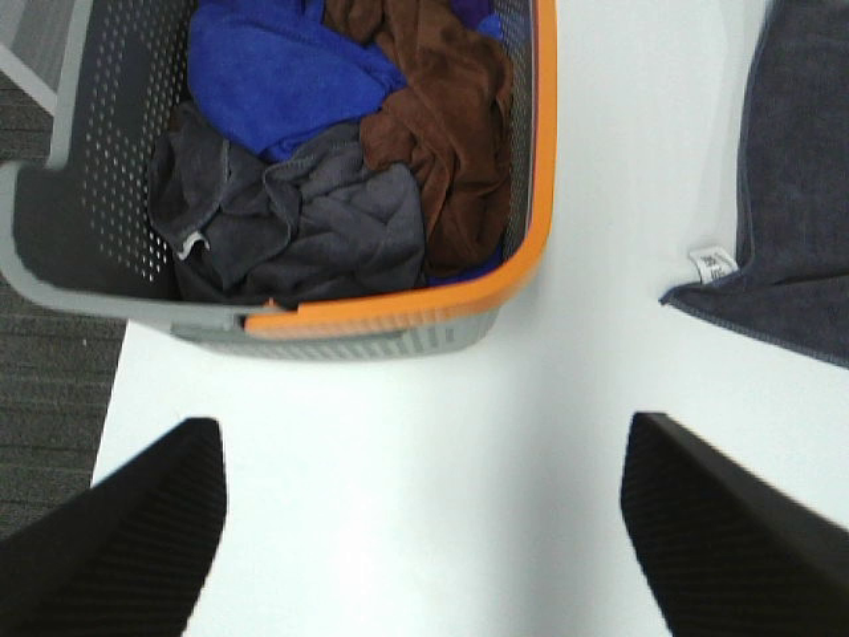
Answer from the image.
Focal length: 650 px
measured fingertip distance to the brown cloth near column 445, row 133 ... 344 mm.
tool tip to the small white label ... 410 mm.
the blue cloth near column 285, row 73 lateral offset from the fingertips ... 92 mm to the left.
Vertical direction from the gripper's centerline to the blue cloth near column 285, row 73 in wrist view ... Up.
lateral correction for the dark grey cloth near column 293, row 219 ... Left.
